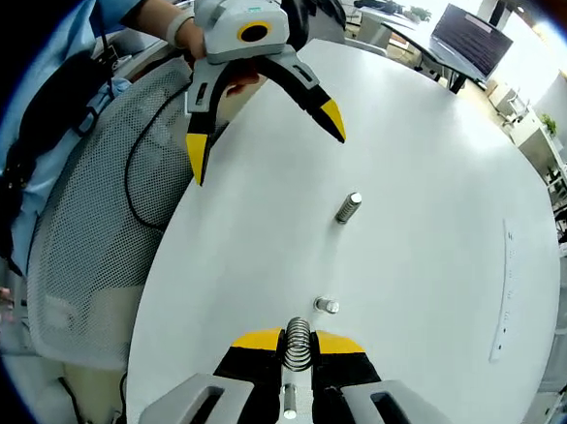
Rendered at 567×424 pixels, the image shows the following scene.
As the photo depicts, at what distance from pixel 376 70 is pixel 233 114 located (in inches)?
15.42

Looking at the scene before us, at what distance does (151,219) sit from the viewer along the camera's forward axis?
0.827 feet

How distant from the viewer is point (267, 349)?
7.3 centimetres

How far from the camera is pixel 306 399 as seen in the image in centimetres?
16.1

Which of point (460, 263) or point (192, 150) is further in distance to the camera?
point (460, 263)

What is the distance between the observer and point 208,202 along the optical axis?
25.5 centimetres

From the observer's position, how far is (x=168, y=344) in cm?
18.5

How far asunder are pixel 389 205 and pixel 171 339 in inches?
13.07

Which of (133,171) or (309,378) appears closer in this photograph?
(309,378)

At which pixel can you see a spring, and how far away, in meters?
[299,337], 0.093 meters

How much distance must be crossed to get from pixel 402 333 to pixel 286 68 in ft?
1.080

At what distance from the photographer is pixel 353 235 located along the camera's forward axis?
0.237 metres

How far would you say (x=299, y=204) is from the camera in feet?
0.826

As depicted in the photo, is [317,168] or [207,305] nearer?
[207,305]

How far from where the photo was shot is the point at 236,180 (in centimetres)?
26.6

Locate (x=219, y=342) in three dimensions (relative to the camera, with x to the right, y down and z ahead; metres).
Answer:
(-0.075, 0.145, 0.190)

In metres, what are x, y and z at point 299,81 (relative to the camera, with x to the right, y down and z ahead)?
(0.014, -0.135, 0.180)

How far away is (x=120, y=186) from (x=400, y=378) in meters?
0.443
